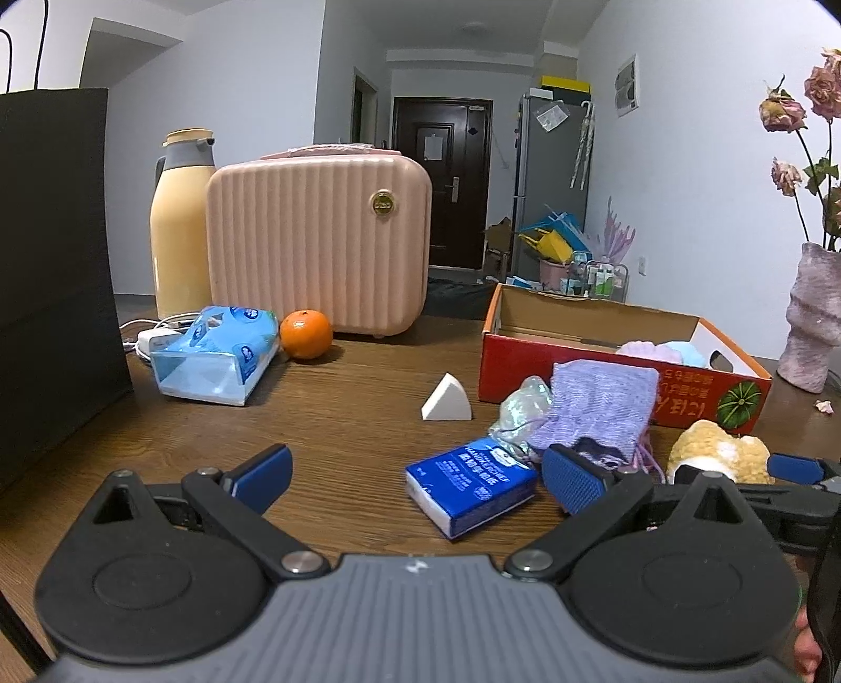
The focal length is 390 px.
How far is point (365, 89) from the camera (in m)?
3.33
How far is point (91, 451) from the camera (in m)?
0.25
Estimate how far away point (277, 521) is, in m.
0.23
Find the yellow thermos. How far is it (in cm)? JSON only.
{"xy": [176, 231], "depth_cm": 49.6}
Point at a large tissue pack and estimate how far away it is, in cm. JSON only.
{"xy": [216, 355], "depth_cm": 33.0}
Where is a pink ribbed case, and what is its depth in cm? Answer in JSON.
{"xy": [316, 242], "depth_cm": 46.7}
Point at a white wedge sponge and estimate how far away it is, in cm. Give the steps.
Pixel: (447, 405)
Edges: (445, 373), (447, 421)
Apparent span = √((447 − 445)² + (421 − 373)²) = 48 px
Physical span ≈ 4.3 cm
Depth = focal length × physical span / apparent span = 390 × 4.3 / 48 = 34.9 cm
